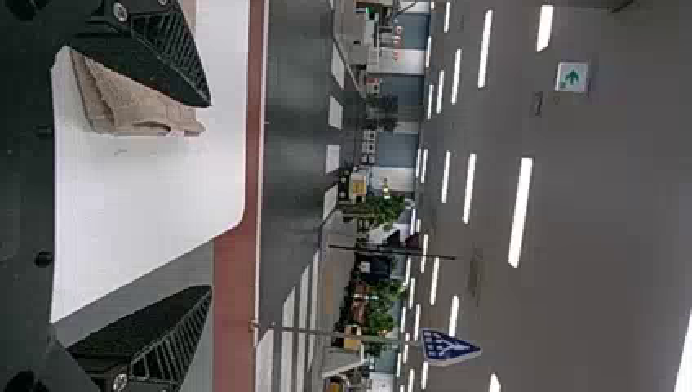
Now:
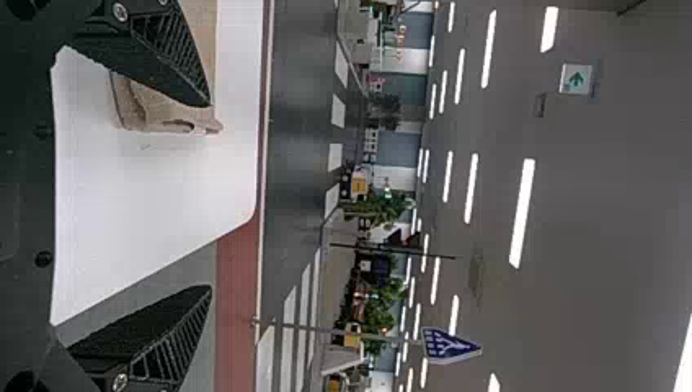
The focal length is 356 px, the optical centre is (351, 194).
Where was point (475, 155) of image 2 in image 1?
[473, 155]
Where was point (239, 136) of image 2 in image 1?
[224, 138]
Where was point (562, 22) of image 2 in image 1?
[557, 20]
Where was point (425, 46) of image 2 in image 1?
[421, 46]
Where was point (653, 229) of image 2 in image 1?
[651, 227]
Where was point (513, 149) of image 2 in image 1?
[511, 148]
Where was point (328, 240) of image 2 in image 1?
[327, 242]
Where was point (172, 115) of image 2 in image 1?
[143, 116]
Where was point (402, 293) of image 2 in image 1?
[401, 294]
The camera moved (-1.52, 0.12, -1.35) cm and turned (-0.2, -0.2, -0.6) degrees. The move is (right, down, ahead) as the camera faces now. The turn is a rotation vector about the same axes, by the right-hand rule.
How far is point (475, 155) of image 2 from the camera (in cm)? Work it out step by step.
Match in image 1: (473, 155)
Lens distortion: small
Without the rotation = (473, 155) rotated by (0.2, 0.2, 0.6) degrees = (475, 155)
Shift in x = 475 - 475 = 0 px, too small to triangulate
Estimated depth ~ 636.6 cm
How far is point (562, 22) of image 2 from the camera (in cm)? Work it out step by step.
Match in image 1: (557, 20)
Lens distortion: small
Without the rotation = (557, 20) rotated by (0.2, 0.2, 0.6) degrees = (561, 20)
Shift in y = 20 - 22 = -2 px, too small to triangulate
Estimated depth ~ 354.3 cm
